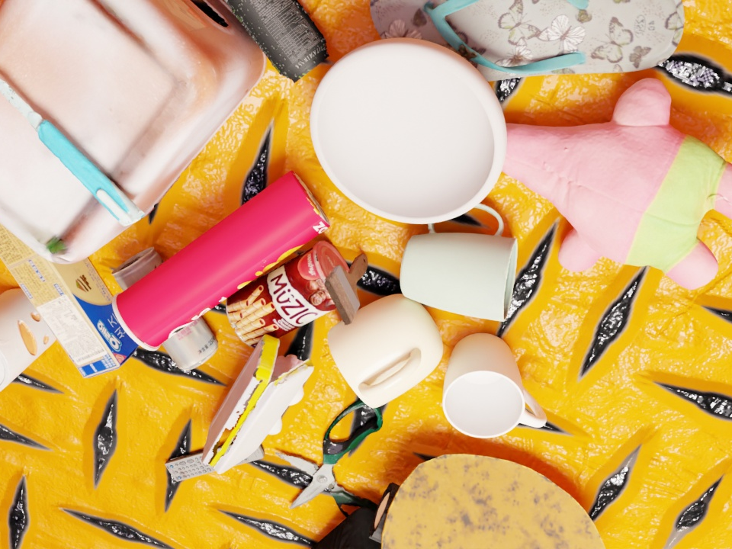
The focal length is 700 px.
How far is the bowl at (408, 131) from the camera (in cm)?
63.2
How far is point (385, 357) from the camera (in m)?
0.67
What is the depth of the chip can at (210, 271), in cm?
69.9
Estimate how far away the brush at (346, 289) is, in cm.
67.5
